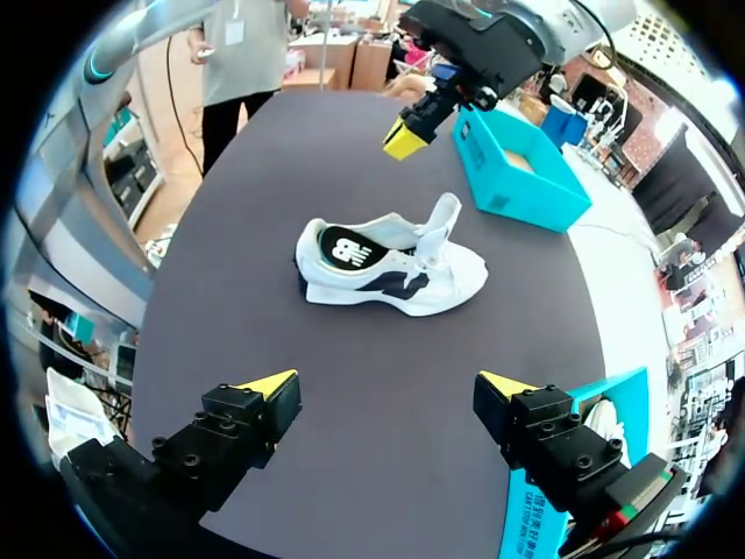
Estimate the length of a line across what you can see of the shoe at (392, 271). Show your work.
Real size ≈ 13.2 cm
Opposite edges: (382, 218), (399, 309)
Apparent size = √((399 - 382)² + (309 - 218)²) = 93 px
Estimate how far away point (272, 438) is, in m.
0.078
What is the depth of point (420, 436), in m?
0.295
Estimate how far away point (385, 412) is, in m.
0.302
